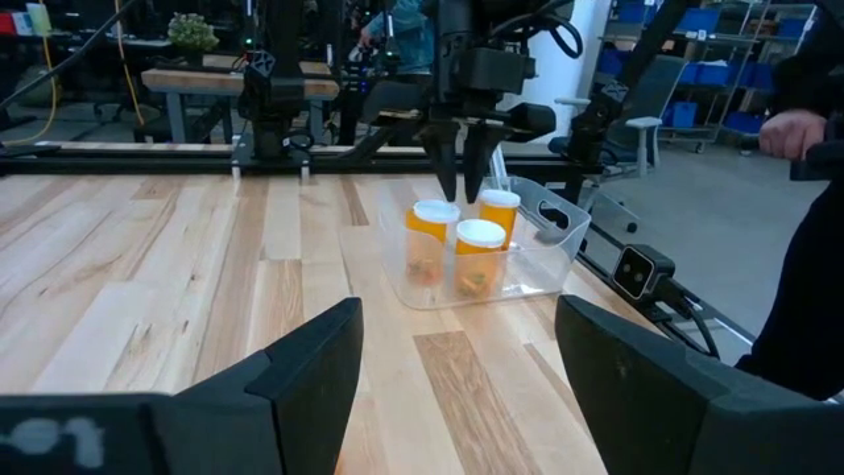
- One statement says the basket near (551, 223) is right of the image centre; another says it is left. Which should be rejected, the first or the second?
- the second
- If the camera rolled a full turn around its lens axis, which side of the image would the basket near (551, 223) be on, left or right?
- right
